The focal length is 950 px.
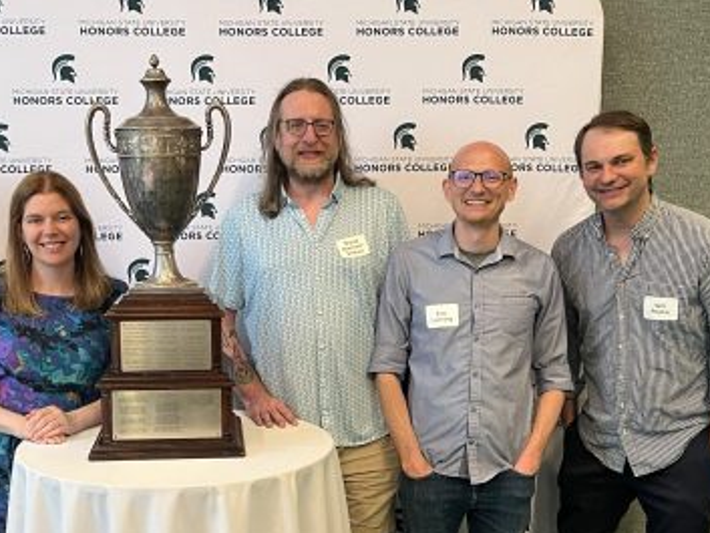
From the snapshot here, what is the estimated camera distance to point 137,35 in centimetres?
258

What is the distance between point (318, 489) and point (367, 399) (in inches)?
20.9

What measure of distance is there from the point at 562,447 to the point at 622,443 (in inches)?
17.0

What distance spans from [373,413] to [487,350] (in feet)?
1.07

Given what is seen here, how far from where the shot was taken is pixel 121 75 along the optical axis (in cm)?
258

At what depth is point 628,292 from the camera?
2.34 metres

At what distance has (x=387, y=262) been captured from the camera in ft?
7.73

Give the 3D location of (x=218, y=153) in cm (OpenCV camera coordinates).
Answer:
(-37, -30, 260)

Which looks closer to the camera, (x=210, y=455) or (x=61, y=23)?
(x=210, y=455)

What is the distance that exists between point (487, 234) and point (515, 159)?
59 cm

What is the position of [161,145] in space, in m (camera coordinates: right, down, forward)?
(-0.38, -0.23, 1.86)

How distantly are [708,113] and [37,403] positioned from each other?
207 cm

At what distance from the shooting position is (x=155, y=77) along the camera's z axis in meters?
1.92

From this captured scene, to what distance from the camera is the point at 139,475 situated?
170 centimetres

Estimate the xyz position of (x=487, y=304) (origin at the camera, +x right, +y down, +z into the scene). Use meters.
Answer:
(0.30, 0.09, 2.23)

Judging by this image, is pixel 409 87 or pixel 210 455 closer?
pixel 210 455

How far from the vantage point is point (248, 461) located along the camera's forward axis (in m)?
1.80

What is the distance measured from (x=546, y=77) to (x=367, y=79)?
50cm

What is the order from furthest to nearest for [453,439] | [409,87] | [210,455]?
[409,87]
[453,439]
[210,455]

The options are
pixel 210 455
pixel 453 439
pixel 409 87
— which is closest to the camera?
pixel 210 455

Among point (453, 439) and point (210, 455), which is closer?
point (210, 455)

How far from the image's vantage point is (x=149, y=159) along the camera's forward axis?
1.87 m

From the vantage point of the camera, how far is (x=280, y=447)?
1.91 metres
